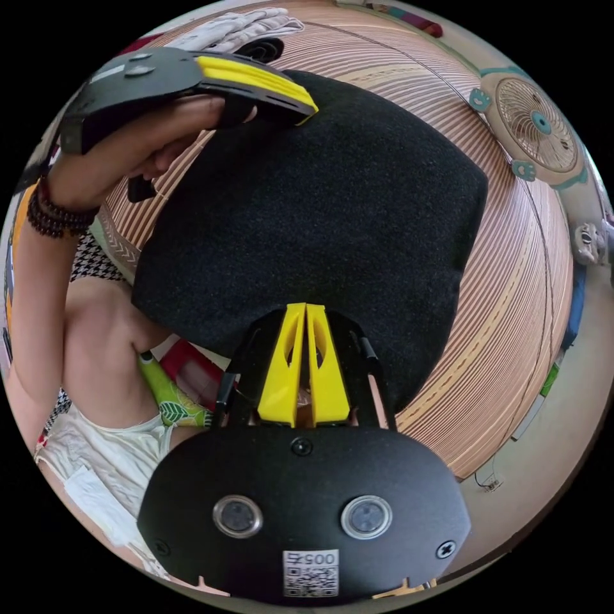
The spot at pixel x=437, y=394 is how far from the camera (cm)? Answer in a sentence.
From where the picture was taken, the spot at pixel x=437, y=394 is about 23.6 centimetres away.
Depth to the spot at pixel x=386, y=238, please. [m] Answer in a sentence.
The distance from the camera to the spot at pixel x=386, y=238 is 0.161 metres.
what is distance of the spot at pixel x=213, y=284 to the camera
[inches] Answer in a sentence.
The spot at pixel x=213, y=284 appears at a camera distance of 6.7 inches.
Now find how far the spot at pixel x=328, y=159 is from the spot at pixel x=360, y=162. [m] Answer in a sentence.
distance from the spot at pixel x=360, y=162 to the spot at pixel x=328, y=159 is roughly 0.032 metres
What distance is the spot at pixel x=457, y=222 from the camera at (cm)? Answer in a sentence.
From where the picture was taken, the spot at pixel x=457, y=222 is about 14.9 centimetres away.
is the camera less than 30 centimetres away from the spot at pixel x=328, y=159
Yes
